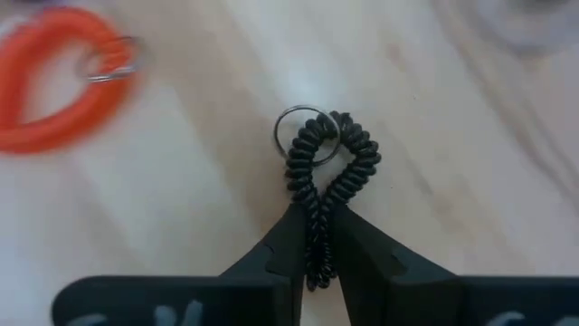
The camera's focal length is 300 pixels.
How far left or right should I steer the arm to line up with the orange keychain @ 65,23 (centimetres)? 9.2 left
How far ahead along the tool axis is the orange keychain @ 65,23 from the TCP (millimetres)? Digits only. 21
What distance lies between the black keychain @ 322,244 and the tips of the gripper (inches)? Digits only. 0.4
